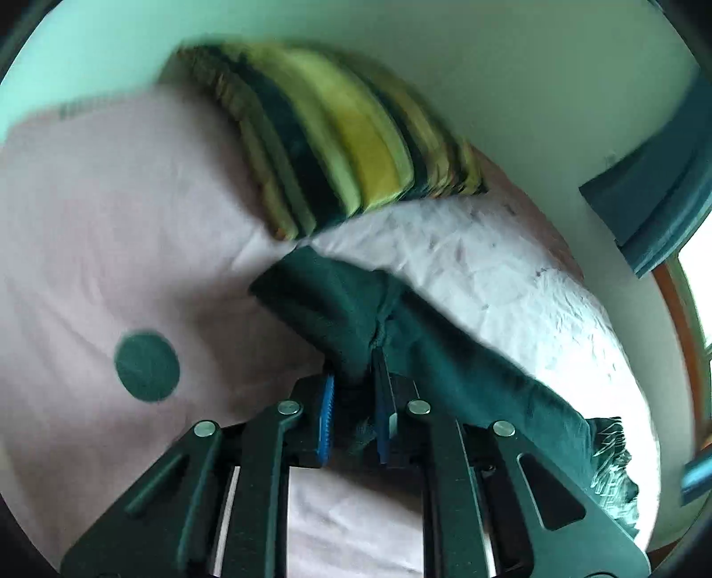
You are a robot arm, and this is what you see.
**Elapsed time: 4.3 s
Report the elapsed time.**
4.3 s

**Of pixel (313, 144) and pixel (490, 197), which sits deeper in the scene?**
pixel (490, 197)

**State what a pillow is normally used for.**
resting the head

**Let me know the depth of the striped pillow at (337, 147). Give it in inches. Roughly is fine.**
8

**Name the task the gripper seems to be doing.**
picking up dark fabric

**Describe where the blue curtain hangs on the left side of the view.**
The blue curtain is on the right side of the view, not the left.

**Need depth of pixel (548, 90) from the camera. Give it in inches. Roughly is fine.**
19

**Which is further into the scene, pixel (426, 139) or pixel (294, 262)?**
pixel (426, 139)

